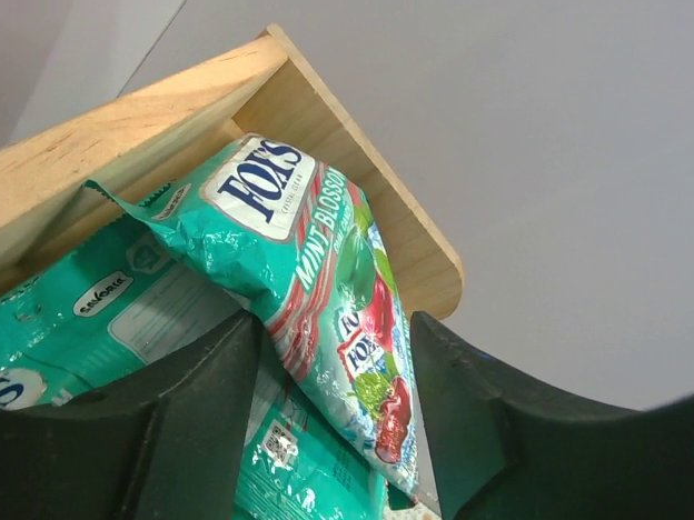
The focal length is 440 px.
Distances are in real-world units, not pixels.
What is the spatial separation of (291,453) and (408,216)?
0.481 feet

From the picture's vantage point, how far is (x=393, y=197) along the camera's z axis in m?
0.245

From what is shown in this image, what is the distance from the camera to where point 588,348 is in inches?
22.71

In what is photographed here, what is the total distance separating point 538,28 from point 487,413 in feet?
1.268

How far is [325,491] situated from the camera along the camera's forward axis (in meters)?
0.153

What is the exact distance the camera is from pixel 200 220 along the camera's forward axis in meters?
0.129

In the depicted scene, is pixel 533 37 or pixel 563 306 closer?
pixel 533 37

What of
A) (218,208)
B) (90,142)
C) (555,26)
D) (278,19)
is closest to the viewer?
(90,142)

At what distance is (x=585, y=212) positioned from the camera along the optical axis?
0.459 meters

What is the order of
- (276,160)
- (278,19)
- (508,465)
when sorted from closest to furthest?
(508,465)
(276,160)
(278,19)

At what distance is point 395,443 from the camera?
0.165 metres

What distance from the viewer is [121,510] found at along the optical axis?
6.1 centimetres

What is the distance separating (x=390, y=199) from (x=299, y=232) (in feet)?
0.341

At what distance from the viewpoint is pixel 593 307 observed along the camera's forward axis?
0.533m

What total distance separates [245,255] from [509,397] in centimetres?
8.4

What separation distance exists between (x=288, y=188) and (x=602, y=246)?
1.413 feet

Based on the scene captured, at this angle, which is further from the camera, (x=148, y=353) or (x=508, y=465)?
(x=148, y=353)

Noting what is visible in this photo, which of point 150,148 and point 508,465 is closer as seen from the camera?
point 508,465

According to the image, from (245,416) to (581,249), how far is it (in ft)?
1.532

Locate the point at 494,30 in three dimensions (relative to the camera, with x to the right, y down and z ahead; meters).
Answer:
(0.124, -0.193, 0.369)

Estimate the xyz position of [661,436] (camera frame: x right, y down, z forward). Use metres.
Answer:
(0.028, 0.016, 0.039)

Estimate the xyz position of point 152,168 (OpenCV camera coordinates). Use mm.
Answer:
(-80, -38, 177)

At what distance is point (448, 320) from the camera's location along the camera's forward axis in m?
0.600
